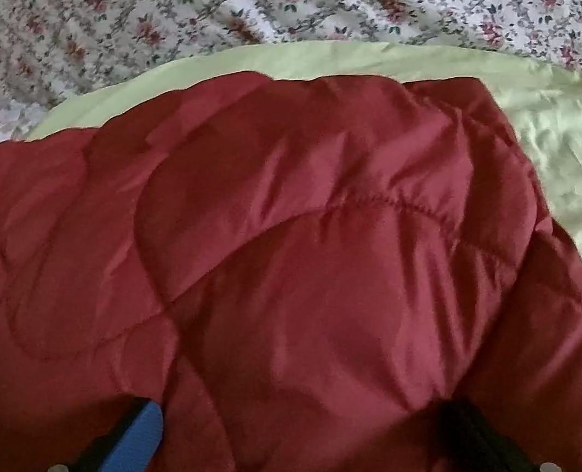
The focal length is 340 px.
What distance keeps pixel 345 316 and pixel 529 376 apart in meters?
0.07

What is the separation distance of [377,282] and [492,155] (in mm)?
103

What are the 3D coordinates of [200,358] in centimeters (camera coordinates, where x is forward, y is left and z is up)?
(9.9, 2.9, -3.8)

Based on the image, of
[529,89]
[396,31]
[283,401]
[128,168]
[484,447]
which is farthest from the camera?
[396,31]

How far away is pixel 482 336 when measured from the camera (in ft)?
0.32

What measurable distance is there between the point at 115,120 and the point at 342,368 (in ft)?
0.81

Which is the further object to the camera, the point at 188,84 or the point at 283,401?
the point at 188,84

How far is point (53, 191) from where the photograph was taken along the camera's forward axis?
0.20m

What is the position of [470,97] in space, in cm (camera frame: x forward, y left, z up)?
(18.1, -11.1, 9.4)

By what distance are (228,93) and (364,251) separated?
0.481 ft

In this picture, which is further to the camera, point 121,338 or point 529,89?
point 529,89

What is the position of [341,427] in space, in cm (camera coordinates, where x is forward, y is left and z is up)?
(8.0, -1.4, -5.1)

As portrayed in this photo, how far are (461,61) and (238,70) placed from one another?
29.6 cm

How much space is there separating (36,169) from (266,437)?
26.5 centimetres

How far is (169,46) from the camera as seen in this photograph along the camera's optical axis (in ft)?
1.47

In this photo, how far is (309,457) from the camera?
76mm

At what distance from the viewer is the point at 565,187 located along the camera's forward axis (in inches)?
8.82

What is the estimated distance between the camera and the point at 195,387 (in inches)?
3.70

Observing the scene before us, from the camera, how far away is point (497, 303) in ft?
0.33

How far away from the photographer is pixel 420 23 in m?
0.39

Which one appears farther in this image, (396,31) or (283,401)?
(396,31)

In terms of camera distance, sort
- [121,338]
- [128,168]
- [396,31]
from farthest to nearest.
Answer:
[396,31], [128,168], [121,338]

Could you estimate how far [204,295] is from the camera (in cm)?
11.2
